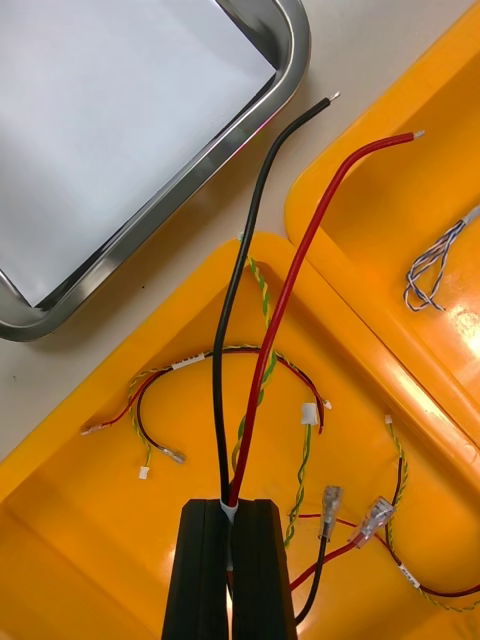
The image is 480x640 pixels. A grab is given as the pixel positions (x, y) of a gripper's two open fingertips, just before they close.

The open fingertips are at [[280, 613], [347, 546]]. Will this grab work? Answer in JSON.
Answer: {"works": true}

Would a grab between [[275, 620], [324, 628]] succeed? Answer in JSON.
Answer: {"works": false, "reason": "misses"}

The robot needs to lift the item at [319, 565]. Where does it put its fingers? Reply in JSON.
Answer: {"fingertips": [[301, 560], [333, 571]]}

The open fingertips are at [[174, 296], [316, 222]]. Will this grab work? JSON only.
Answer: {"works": false, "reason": "blocked"}

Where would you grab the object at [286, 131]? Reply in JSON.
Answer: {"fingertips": [[216, 332], [272, 182]]}

